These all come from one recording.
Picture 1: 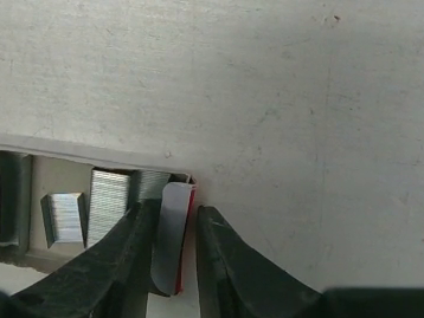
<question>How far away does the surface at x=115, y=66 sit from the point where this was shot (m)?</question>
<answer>0.140</answer>
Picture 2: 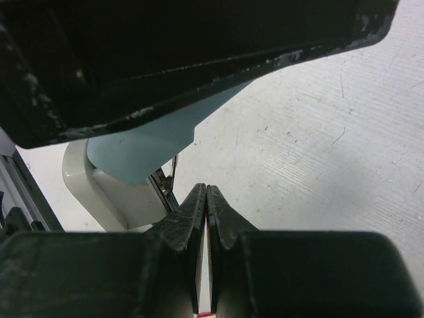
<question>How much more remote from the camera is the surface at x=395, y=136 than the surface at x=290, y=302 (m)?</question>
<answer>0.179</answer>
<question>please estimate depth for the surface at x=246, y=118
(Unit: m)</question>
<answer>0.282</answer>
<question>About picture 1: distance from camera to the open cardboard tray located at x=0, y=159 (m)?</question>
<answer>0.144</answer>
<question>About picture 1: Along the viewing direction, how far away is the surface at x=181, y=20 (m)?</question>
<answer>0.136</answer>
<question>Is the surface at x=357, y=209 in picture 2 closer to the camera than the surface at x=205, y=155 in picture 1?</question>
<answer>nope</answer>
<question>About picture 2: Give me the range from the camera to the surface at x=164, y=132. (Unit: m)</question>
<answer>0.084</answer>
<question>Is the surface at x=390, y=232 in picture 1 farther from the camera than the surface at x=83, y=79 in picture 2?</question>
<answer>yep</answer>
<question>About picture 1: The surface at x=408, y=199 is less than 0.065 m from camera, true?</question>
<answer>nope</answer>
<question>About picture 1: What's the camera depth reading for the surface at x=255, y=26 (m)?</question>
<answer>0.136</answer>
